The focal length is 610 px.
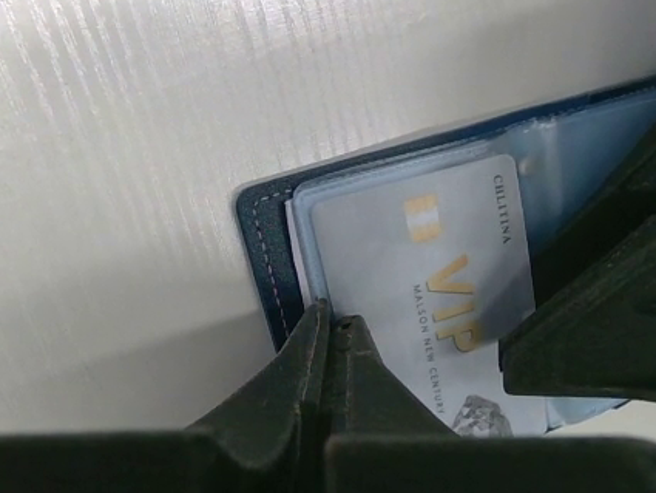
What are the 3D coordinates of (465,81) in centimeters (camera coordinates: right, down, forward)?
(3.6, -4.3, 15.5)

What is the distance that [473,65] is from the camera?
15.5 centimetres

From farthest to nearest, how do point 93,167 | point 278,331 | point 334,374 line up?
1. point 278,331
2. point 93,167
3. point 334,374

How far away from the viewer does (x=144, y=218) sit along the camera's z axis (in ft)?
0.439

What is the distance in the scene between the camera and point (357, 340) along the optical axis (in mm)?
117

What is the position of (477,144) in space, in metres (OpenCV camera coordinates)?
(0.038, -0.026, 0.153)

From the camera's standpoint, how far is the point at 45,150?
0.406 ft

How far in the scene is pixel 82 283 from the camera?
13.2cm

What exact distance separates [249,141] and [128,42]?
0.031 meters

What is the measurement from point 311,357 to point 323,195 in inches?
1.86

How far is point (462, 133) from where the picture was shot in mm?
158

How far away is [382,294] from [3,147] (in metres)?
0.087

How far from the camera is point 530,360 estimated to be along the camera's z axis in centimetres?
13.8

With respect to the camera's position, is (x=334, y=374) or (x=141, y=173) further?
(x=141, y=173)

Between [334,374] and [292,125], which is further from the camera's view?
[292,125]

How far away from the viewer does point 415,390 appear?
159mm

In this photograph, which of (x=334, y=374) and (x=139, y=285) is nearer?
(x=334, y=374)

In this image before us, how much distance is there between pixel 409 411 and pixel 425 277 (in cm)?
7.2

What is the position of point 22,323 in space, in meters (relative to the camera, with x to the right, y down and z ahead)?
(-0.064, 0.016, 0.129)

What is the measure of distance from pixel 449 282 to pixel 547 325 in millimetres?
29

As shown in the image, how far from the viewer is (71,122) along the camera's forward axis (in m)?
0.125

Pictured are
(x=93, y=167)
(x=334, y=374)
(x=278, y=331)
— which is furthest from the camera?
(x=278, y=331)

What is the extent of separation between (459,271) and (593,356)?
3.9 centimetres
